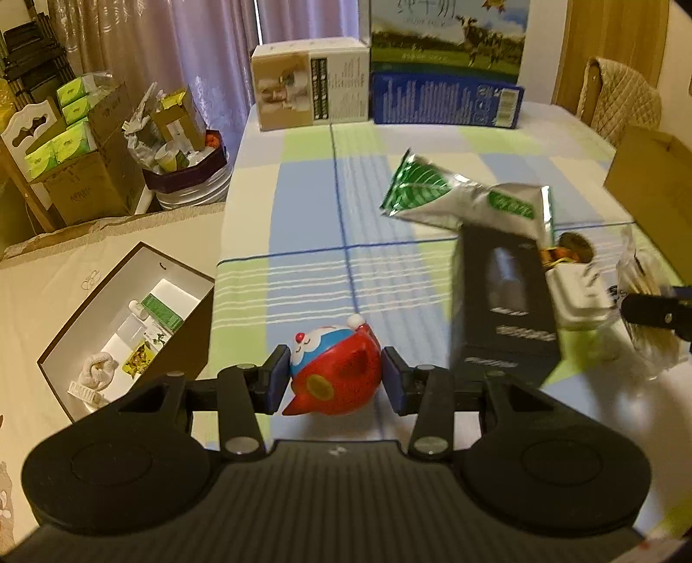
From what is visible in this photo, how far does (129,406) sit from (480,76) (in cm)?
58.9

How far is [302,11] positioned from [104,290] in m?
1.30

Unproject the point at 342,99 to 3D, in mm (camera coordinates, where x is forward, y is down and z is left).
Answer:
(461, -278, -8)

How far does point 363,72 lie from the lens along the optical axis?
1.401 feet

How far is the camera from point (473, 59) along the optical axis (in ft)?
1.32

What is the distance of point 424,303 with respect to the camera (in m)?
0.26

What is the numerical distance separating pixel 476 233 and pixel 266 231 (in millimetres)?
205

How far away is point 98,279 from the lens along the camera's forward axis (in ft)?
2.14

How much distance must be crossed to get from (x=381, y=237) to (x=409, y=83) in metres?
0.30

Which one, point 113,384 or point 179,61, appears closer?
point 113,384

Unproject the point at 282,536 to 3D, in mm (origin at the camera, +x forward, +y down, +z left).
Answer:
(37, 40, 9)

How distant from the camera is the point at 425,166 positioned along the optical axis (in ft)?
1.06

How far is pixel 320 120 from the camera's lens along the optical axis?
484 mm

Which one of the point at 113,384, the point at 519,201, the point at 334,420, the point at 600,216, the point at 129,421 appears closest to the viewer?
the point at 129,421

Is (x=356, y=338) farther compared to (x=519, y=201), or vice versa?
(x=519, y=201)

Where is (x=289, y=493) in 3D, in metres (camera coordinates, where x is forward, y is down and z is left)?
(0.047, 0.039, 0.009)

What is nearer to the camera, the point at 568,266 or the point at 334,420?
the point at 334,420

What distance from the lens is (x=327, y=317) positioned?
0.845ft

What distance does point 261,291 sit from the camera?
0.28m

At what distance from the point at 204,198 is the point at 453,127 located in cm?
76.6

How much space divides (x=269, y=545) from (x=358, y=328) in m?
0.12

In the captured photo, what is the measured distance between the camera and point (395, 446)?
0.06 meters

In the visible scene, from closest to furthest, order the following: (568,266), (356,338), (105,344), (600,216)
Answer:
(356,338) → (568,266) → (600,216) → (105,344)
